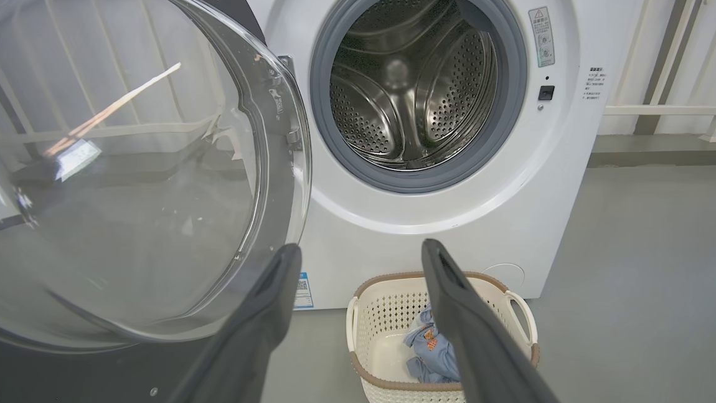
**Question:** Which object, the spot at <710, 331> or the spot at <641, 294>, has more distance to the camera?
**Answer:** The spot at <641, 294>.

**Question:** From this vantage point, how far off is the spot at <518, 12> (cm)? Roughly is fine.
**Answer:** 39 centimetres.

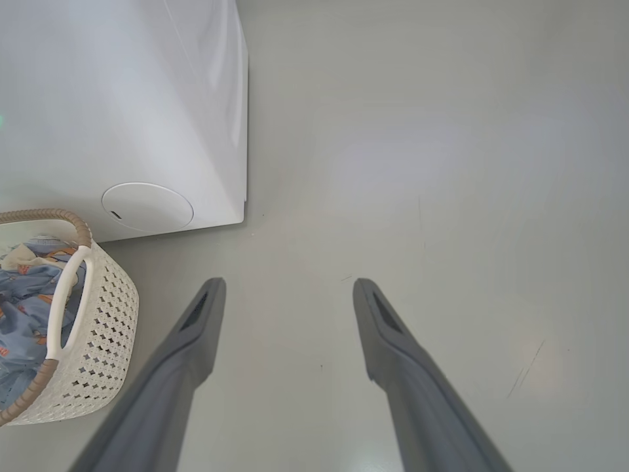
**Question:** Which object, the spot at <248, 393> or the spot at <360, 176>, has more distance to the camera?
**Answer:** The spot at <360, 176>.

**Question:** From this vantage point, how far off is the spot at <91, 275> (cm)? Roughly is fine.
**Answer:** 29 centimetres.

